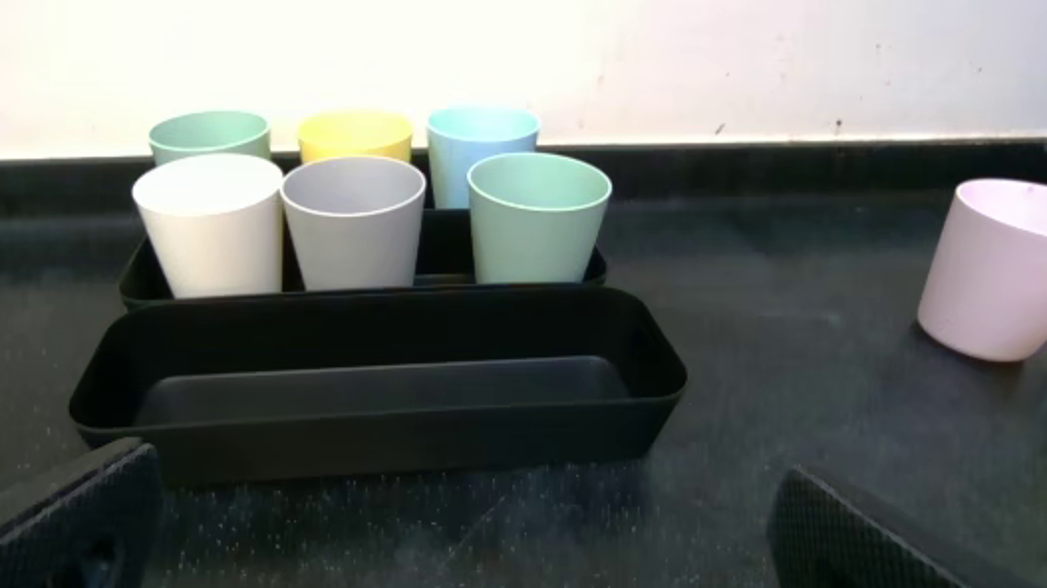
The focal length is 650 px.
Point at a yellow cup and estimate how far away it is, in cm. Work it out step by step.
Pixel: (378, 130)
Opposite edges: (299, 137), (410, 137)
Span in pixels = 410 - 299 = 111 px
Real span: about 7.1 cm
Distance = focal length * real span / span in pixels = 650 * 7.1 / 111 = 41.6 cm
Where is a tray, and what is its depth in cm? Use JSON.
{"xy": [461, 378], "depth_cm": 34.2}
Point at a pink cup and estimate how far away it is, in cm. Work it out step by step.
Pixel: (1000, 300)
Opposite edges: (984, 358), (1036, 184)
Span in pixels = sqrt((1036 - 984)^2 + (358 - 184)^2) = 182 px
Real span: about 10.2 cm
Distance = focal length * real span / span in pixels = 650 * 10.2 / 182 = 36.4 cm
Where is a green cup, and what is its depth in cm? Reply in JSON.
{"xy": [537, 191], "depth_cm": 37.1}
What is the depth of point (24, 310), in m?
0.391
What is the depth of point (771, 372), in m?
0.349
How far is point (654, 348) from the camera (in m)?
0.307
